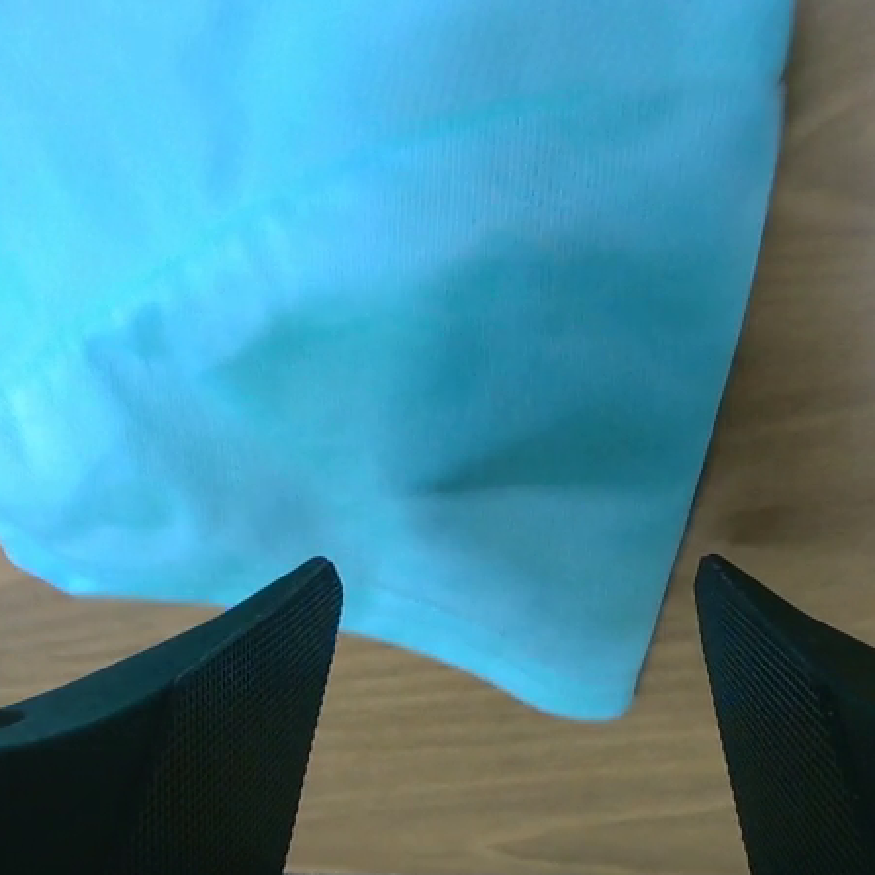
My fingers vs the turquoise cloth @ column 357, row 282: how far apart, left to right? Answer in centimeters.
left 2.7 centimeters

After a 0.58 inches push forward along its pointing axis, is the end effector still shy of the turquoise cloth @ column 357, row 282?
yep

